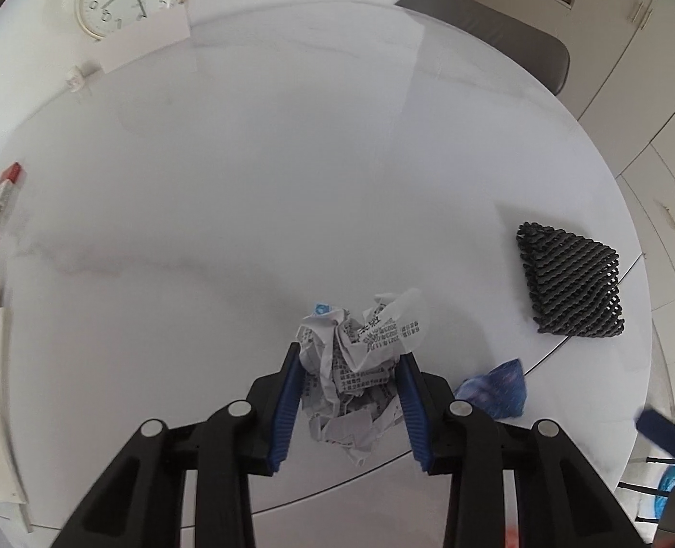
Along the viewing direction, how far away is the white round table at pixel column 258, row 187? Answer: 23.0 centimetres
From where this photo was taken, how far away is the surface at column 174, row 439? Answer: 6.7 centimetres
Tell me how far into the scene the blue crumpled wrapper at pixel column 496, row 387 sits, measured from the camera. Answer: 14.4 centimetres
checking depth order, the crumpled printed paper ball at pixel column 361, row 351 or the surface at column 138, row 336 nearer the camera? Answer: the crumpled printed paper ball at pixel column 361, row 351
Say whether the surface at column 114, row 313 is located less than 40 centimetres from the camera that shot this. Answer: yep
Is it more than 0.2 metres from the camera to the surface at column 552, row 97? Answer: yep
